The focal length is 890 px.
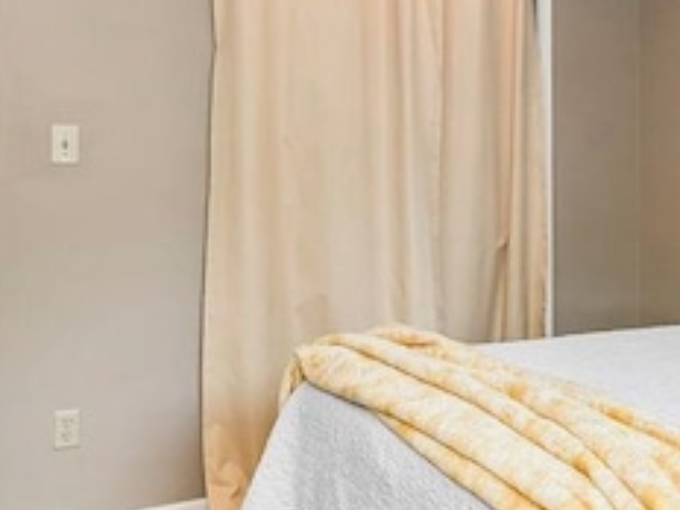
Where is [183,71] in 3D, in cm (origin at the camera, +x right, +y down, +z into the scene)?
(-50, -62, 306)

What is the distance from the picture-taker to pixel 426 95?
3.32 metres

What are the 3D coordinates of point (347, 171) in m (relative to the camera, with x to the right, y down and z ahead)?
(0.04, -0.31, 3.22)

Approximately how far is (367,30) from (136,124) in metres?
0.87

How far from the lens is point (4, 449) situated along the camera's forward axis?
2967mm

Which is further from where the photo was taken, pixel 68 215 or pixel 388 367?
pixel 68 215

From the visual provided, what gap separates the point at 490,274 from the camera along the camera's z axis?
3506 mm

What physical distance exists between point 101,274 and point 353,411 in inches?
53.7

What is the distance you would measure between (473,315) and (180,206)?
1.19 meters

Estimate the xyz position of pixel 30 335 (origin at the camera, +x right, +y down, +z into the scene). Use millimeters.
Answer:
(-910, 229, 2956)

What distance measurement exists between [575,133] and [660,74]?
46 cm

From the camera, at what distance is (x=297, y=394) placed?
2193mm

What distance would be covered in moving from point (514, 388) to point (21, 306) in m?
1.79

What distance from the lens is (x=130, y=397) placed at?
3.10 meters

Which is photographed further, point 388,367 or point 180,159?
point 180,159

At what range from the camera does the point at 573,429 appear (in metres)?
1.43

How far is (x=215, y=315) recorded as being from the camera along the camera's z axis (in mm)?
3118

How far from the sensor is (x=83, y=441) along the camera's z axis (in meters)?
3.05

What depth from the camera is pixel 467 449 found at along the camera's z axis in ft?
4.86

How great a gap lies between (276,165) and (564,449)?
1956 millimetres
